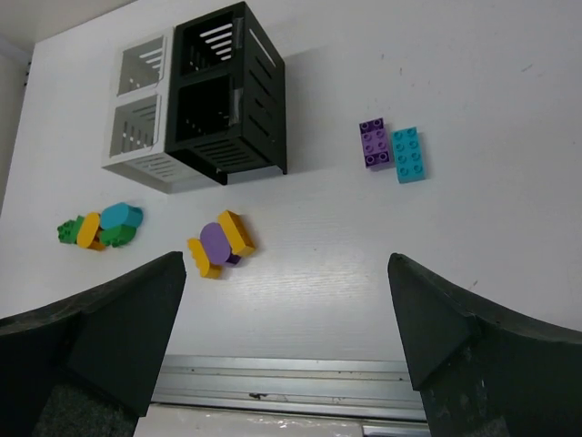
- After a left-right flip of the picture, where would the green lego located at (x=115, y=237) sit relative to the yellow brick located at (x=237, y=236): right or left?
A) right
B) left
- A
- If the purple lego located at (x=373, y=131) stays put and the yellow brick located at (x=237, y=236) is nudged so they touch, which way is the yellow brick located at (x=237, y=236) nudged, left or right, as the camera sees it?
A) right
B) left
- A
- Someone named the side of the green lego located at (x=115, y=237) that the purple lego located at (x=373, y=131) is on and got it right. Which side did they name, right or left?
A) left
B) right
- B
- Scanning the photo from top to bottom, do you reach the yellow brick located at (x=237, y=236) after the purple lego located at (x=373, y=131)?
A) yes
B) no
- A
